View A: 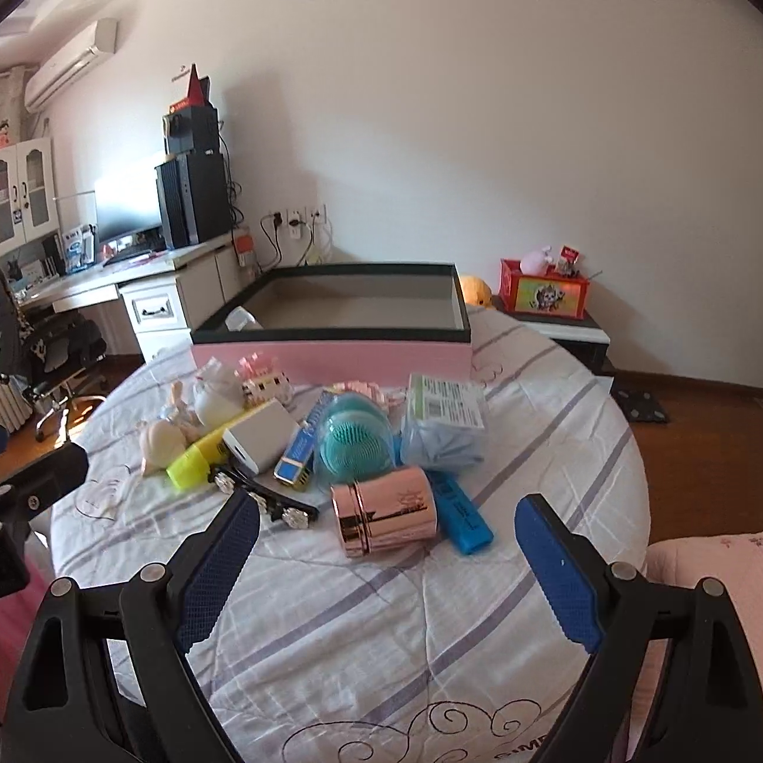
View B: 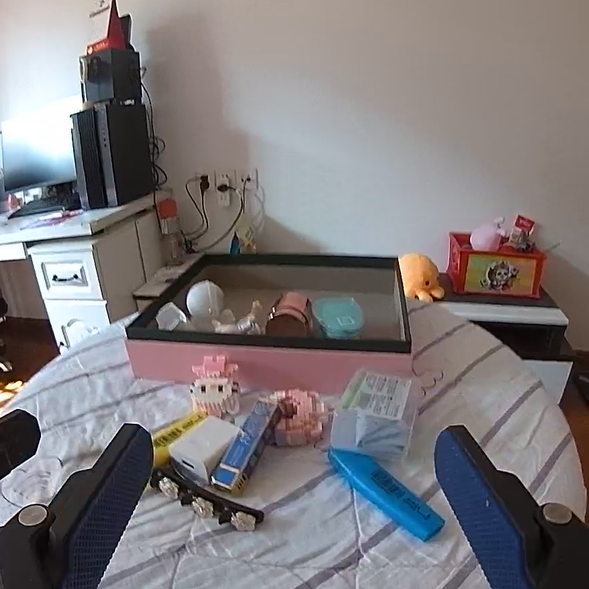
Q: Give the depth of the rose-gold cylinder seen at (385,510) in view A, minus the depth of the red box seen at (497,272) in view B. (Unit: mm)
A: -1098 mm.
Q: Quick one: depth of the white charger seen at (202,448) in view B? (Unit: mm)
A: ~295 mm.
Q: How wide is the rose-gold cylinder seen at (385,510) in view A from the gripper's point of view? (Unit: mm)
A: ~52 mm.
